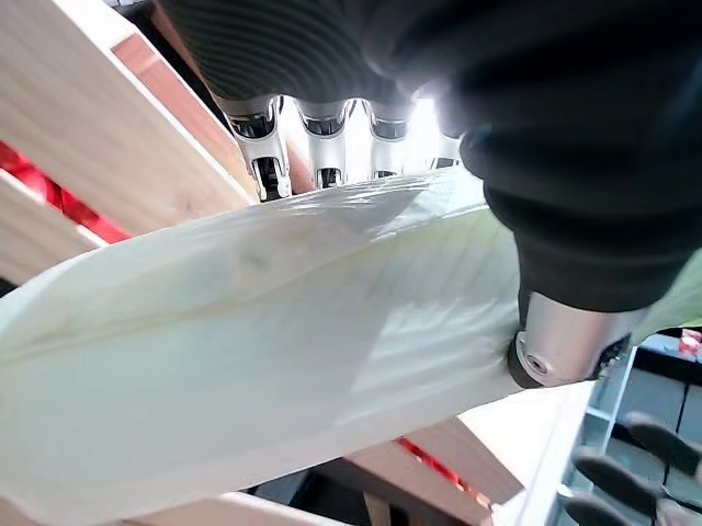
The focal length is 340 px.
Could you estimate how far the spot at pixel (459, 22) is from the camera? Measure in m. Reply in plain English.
The spot at pixel (459, 22) sits about 0.05 m away.
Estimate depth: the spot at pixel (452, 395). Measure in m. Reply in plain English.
The camera is 0.11 m from the spot at pixel (452, 395).
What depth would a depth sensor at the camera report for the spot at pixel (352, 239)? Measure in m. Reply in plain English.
That's 0.11 m.
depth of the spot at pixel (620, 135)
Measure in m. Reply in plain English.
That's 0.04 m.
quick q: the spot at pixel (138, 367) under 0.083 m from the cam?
Nope.
